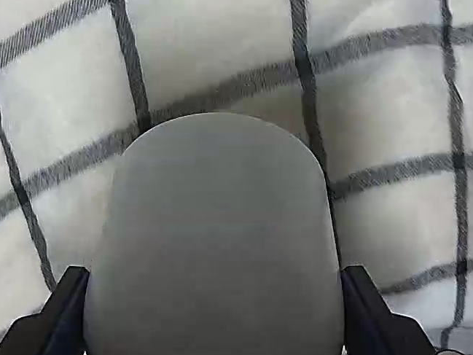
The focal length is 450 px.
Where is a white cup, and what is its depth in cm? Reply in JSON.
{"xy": [211, 271], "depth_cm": 8.9}
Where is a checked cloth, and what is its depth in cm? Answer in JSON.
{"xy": [146, 16], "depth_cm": 15.3}
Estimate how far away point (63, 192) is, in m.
0.170
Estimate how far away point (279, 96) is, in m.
0.159
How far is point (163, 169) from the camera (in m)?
0.110
